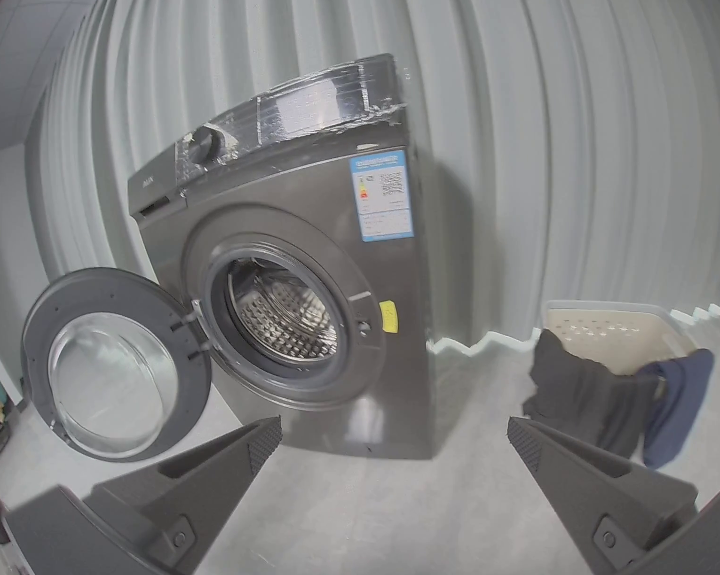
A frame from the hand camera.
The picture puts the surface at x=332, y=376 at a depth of 0.465 meters.
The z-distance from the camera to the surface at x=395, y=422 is 0.482 meters.
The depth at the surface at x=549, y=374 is 0.345 meters.
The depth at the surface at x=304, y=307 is 0.769 meters.
